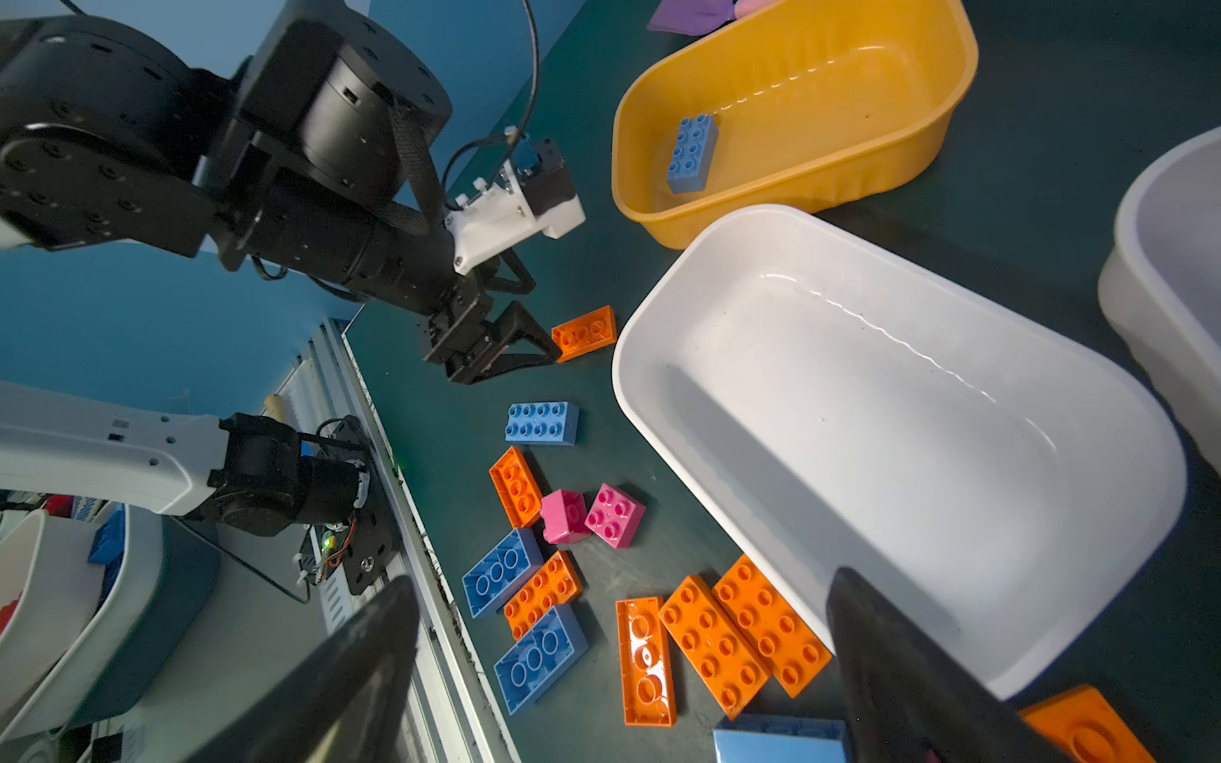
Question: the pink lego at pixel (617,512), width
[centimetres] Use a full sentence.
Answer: The physical width of the pink lego at pixel (617,512) comes out to 3.5 centimetres.

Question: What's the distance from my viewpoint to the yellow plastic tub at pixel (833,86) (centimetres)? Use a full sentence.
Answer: The camera sees the yellow plastic tub at pixel (833,86) at a depth of 36.0 centimetres.

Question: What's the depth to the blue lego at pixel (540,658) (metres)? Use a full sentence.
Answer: Measured from the camera, the blue lego at pixel (540,658) is 0.296 metres away.

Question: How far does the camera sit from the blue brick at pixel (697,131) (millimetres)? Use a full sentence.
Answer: The range from the camera to the blue brick at pixel (697,131) is 388 millimetres.

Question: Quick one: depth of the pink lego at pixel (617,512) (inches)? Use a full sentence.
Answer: From where the picture was taken, the pink lego at pixel (617,512) is about 12.1 inches away.

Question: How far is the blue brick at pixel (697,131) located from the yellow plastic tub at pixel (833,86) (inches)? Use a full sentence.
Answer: The estimated distance from the yellow plastic tub at pixel (833,86) to the blue brick at pixel (697,131) is 4.5 inches.

